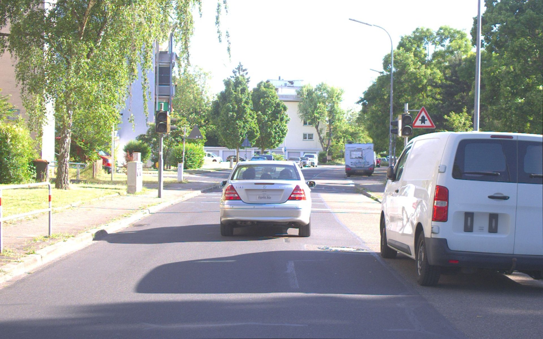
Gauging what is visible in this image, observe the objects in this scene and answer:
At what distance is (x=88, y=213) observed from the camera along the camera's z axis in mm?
23051

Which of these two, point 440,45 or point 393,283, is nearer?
point 393,283

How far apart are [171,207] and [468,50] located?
4599 centimetres

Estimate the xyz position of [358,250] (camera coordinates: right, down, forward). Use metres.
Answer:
(1.47, 1.38, 16.03)

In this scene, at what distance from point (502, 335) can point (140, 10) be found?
20.6 meters

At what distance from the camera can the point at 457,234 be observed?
36.2 feet

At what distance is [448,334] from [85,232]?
1075 centimetres

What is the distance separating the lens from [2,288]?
1128 centimetres

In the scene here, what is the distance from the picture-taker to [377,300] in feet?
34.4

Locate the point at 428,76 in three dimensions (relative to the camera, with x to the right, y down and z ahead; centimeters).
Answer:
(1188, -664, 7248)

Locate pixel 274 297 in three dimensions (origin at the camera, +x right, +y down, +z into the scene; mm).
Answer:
(54, 1407, 10455)

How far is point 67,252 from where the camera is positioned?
15.1 meters

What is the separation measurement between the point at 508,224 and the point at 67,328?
17.1 feet

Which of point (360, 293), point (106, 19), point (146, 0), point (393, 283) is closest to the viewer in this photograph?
point (360, 293)

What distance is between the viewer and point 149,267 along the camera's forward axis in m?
13.2

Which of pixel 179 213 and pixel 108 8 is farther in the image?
pixel 108 8

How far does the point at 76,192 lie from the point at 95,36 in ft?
17.4

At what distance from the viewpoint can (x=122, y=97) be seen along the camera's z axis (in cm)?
3193

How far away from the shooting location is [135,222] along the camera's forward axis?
22145 mm

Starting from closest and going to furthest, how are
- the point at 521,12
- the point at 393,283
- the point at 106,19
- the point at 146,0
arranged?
1. the point at 393,283
2. the point at 146,0
3. the point at 106,19
4. the point at 521,12

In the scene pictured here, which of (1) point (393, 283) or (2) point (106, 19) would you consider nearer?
(1) point (393, 283)

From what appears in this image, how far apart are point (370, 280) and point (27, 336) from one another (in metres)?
5.17

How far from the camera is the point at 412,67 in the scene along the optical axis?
73.7 m
